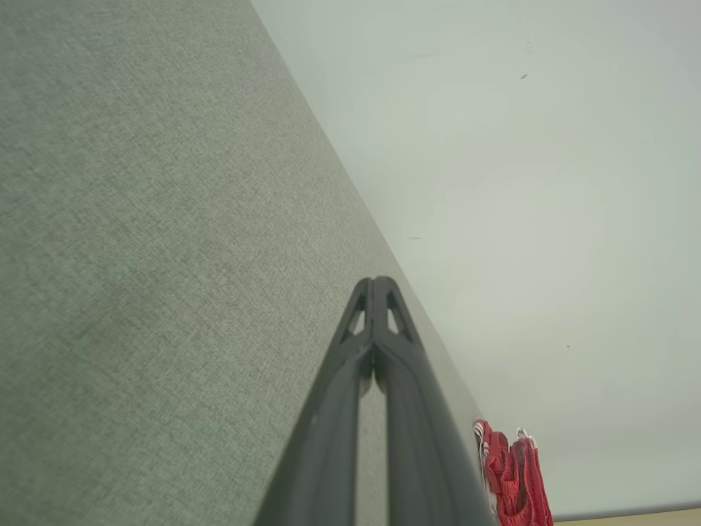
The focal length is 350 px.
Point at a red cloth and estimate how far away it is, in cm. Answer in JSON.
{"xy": [512, 466], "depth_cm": 53.8}
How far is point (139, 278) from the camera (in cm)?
16.3
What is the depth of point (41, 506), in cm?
10.9
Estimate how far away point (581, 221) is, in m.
0.617
